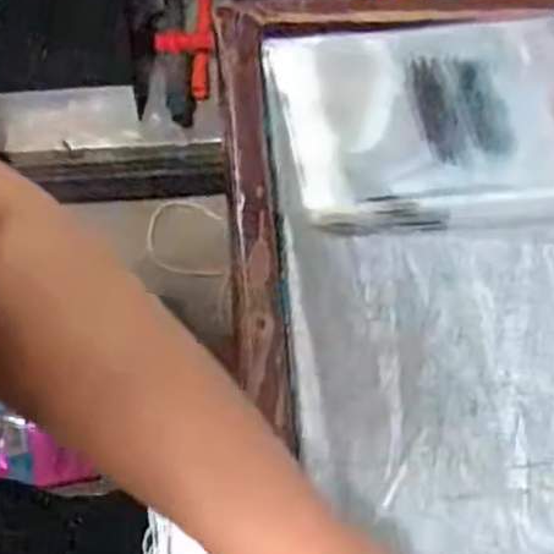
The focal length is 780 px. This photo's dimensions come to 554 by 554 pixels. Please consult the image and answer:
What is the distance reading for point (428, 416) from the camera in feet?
1.217

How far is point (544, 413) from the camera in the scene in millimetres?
377

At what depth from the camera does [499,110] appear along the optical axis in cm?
46.6

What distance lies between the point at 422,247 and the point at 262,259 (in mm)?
86

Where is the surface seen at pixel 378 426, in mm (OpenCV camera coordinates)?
(48, 70, 363)

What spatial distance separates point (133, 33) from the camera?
4.320ft

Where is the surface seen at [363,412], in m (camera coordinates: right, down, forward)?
(0.041, 0.064, 0.366)

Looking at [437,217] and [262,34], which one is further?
[262,34]

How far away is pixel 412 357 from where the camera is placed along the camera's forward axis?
15.28 inches

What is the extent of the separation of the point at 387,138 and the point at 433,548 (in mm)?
225

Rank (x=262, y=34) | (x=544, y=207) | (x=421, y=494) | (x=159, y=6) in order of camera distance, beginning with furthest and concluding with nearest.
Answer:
(x=159, y=6)
(x=262, y=34)
(x=544, y=207)
(x=421, y=494)

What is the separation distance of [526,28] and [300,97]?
0.482 ft

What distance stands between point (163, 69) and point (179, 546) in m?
0.927

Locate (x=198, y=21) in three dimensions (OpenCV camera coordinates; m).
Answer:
(-0.126, -0.399, 1.296)

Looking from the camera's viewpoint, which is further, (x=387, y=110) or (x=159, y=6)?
(x=159, y=6)

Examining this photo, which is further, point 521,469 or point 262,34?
point 262,34

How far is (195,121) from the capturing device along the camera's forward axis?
123.9 cm

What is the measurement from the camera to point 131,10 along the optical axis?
1.311 m

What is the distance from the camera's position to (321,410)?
365 mm

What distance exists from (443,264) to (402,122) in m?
0.089

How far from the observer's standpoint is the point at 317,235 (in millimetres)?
419

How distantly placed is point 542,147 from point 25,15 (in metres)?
1.059

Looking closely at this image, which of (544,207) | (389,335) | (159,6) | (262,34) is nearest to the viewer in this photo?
(389,335)
